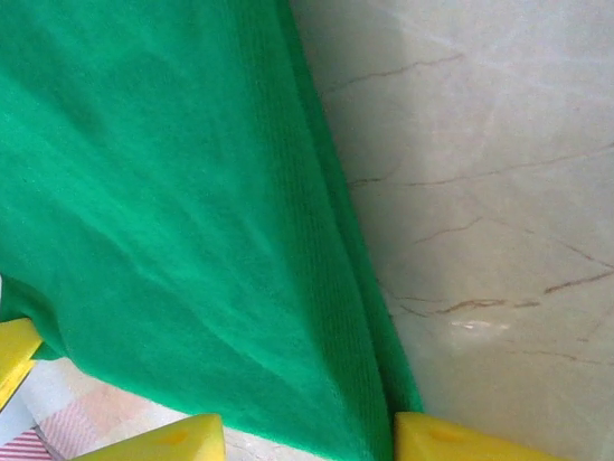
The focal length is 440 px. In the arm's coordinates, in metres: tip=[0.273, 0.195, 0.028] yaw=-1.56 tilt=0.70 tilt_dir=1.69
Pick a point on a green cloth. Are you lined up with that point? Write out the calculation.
Green cloth: pixel (145, 172)
Where the gripper would land, going straight down: (341, 400)
Error right in the image ≈ -0.058 m
Error up in the image ≈ 0.045 m
Image right, in the arm's axes = (cos(yaw), sin(yaw)) = (cos(-1.56), sin(-1.56)) = (0.011, -1.000)
Image up, in the arm's axes = (-sin(yaw), cos(yaw)) = (1.000, 0.011)
Move = error right * image right + error up * image up = -0.058 * (0.011, -1.000) + 0.045 * (1.000, 0.011) = (0.044, 0.058) m
Goal = tip + move = (0.273, 0.195) + (0.044, 0.058) = (0.317, 0.253) m
Distance to move = sqrt(0.044^2 + 0.058^2) = 0.073 m
Lined up (within 0.02 m)? 0.073 >= 0.02, so no
